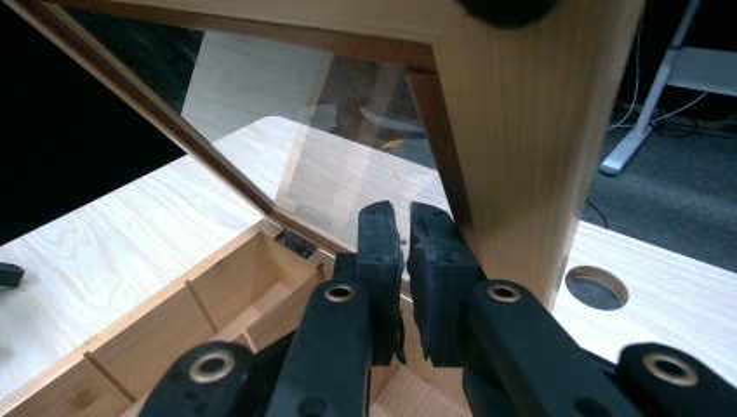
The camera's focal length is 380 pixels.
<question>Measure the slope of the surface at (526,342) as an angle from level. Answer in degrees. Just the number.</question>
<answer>20</answer>
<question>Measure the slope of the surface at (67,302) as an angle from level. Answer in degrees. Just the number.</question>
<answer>0</answer>
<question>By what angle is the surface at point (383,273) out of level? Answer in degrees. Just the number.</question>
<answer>62</answer>
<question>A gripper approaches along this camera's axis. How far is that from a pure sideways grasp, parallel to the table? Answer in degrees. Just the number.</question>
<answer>40</answer>
